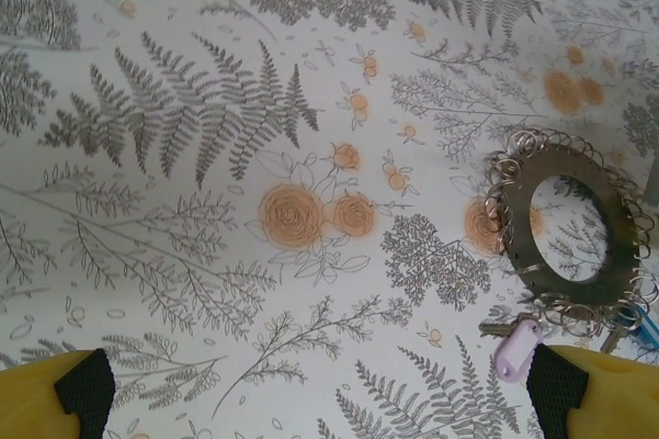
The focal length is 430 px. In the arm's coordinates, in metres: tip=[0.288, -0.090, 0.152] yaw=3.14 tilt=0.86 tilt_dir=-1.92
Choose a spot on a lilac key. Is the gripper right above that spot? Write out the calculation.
Lilac key: at (517, 346)
Where the gripper would land: (218, 366)
Gap right in the picture: about 0.196 m
Gap up in the picture: about 0.009 m
Picture right, in the arm's axes = (cos(yaw), sin(yaw)) = (cos(3.14), sin(3.14)) = (-1.000, 0.002)
Picture up, in the arm's axes = (-sin(yaw), cos(yaw)) = (-0.002, -1.000)
Move = gap right * picture right + gap up * picture up = 0.196 * (-1.000, 0.002) + 0.009 * (-0.002, -1.000) = (-0.196, -0.009) m
Goal = tip + move = (0.288, -0.090) + (-0.196, -0.009) = (0.092, -0.099) m
Length of the move = sqrt((-0.196)^2 + (-0.009)^2) = 0.196 m
Lined up (within 0.02 m)? 0.196 >= 0.02, so no
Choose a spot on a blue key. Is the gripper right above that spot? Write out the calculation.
Blue key: at (643, 324)
Where the gripper would land: (218, 366)
Gap right in the picture: about 0.325 m
Gap up in the picture: about 0.026 m
Picture right, in the arm's axes = (cos(yaw), sin(yaw)) = (cos(3.14), sin(3.14)) = (-1.000, 0.002)
Picture up, in the arm's axes = (-sin(yaw), cos(yaw)) = (-0.002, -1.000)
Move = gap right * picture right + gap up * picture up = 0.325 * (-1.000, 0.002) + 0.026 * (-0.002, -1.000) = (-0.325, -0.025) m
Goal = tip + move = (0.288, -0.090) + (-0.325, -0.025) = (-0.037, -0.115) m
Length of the move = sqrt((-0.325)^2 + (-0.025)^2) = 0.326 m
Lined up (within 0.02 m)? 0.326 >= 0.02, so no
